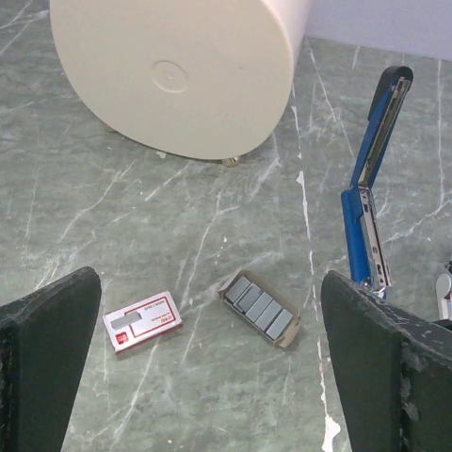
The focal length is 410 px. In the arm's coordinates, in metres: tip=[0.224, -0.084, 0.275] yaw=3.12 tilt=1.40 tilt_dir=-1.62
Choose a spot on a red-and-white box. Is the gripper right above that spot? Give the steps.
Red-and-white box: at (145, 319)
Spot straight below the gripper: (164, 384)
Error right in the image ≈ -0.023 m
Error up in the image ≈ 0.057 m
Image right, in the arm's axes = (cos(yaw), sin(yaw)) = (cos(3.12), sin(3.12)) = (-1.000, 0.022)
Image up, in the arm's axes = (-sin(yaw), cos(yaw)) = (-0.022, -1.000)
Move = error right × image right + error up × image up = -0.023 × (-1.000, 0.022) + 0.057 × (-0.022, -1.000) = (0.022, -0.058) m
Goal = tip + move = (0.224, -0.084) + (0.022, -0.058) = (0.246, -0.142) m
Distance to move = √(0.022² + (-0.058)²) = 0.062 m
Lined up (within 0.02 m)? 0.062 ≥ 0.02, so no
